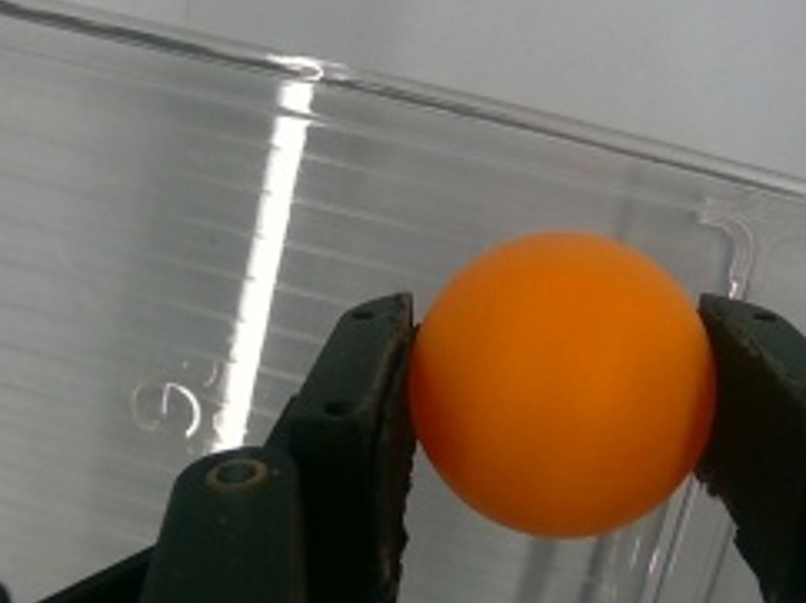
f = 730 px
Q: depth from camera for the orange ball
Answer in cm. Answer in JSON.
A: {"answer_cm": 7.7}
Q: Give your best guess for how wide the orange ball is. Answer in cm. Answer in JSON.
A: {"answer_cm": 3.6}
